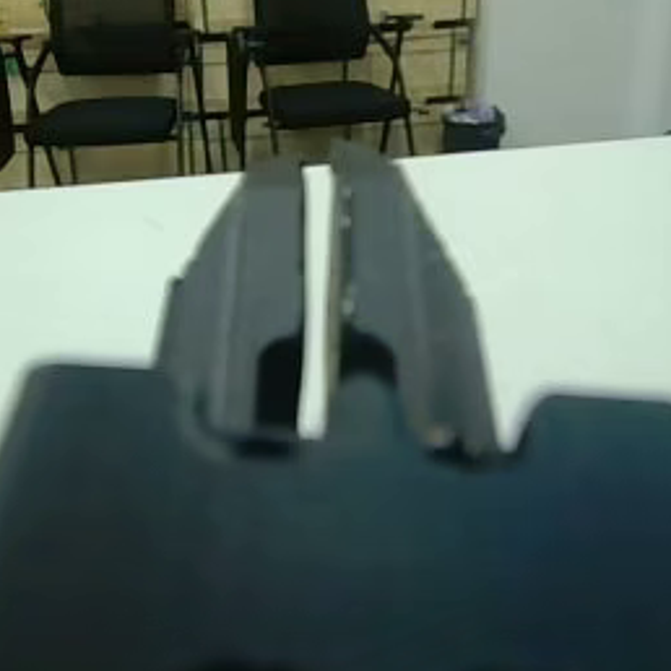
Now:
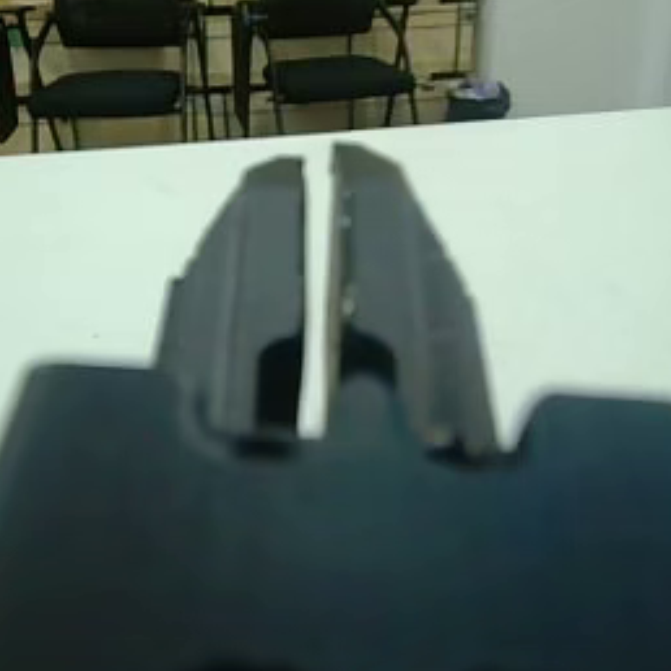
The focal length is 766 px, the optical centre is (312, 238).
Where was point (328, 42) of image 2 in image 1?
[324, 68]
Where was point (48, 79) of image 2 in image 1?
[44, 107]
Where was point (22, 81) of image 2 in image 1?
[18, 110]
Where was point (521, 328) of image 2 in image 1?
[516, 370]
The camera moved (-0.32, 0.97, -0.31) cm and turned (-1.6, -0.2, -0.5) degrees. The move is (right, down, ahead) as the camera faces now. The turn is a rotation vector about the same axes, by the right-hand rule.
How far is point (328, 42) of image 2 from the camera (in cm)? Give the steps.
Same point in image 1: (324, 68)
Lens distortion: small
Without the rotation = (324, 68) rotated by (1.6, 0.2, 0.5) degrees = (328, 46)
Parallax in y = 46 - 42 = 4 px, too small to triangulate
Depth ≈ 307.7 cm
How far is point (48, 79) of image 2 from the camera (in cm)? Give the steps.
Same point in image 1: (44, 107)
Lens distortion: small
Without the rotation = (44, 107) rotated by (1.6, 0.2, 0.5) degrees = (47, 83)
Parallax in y = 83 - 79 = 4 px, too small to triangulate
Depth ≈ 293.2 cm
